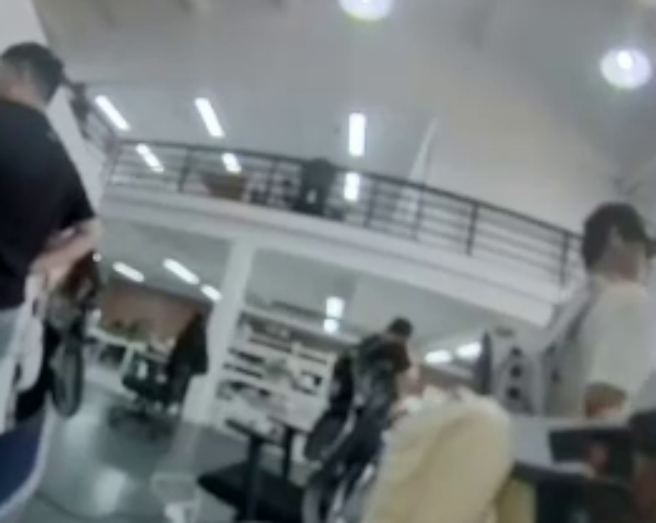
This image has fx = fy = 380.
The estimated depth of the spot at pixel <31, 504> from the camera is 4 feet.
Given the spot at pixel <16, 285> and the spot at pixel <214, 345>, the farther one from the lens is the spot at pixel <214, 345>.
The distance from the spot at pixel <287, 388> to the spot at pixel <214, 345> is 5 feet.
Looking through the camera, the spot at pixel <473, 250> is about 16 feet away.
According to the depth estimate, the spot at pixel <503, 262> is 15 feet from the camera.
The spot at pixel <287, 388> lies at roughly 16 feet from the camera.
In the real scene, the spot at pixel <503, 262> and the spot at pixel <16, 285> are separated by 16 feet, point to point.
